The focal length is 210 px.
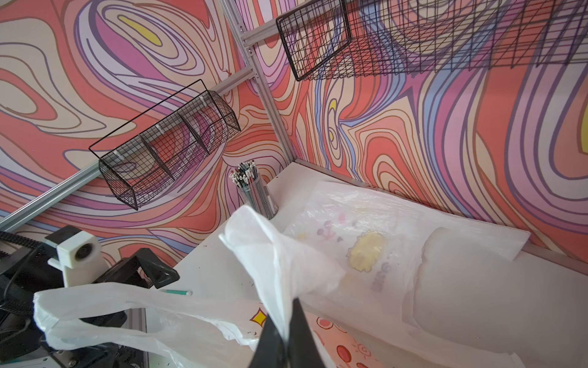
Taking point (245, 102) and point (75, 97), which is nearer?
point (75, 97)

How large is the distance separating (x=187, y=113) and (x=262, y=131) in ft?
0.949

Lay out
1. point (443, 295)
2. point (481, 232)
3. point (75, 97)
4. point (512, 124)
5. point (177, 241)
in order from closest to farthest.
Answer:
point (512, 124) → point (443, 295) → point (481, 232) → point (75, 97) → point (177, 241)

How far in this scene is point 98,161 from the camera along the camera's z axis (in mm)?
514

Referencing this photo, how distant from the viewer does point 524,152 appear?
354 mm

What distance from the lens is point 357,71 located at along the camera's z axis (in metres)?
0.487

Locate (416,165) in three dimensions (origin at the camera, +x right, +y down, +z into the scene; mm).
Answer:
(298, -43, 517)

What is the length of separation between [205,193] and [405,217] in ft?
2.170

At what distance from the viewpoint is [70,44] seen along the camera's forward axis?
467 millimetres

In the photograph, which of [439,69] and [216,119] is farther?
[216,119]

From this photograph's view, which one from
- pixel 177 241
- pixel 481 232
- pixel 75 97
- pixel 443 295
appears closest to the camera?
pixel 443 295

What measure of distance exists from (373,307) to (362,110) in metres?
0.424

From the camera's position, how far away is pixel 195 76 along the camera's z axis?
64.7 cm

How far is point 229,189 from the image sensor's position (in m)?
0.823

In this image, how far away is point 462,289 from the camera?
386 millimetres

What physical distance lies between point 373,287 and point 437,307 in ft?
0.351

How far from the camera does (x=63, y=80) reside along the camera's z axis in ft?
1.560

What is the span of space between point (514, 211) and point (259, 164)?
0.746m

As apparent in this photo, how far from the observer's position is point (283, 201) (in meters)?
0.739

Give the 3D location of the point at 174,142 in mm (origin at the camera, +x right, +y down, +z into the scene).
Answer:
(-388, -125, 648)

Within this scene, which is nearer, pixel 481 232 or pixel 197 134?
pixel 481 232

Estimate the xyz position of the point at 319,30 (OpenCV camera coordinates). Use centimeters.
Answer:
(5.8, -34.0, 49.3)

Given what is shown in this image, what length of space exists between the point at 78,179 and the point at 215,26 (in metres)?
0.577
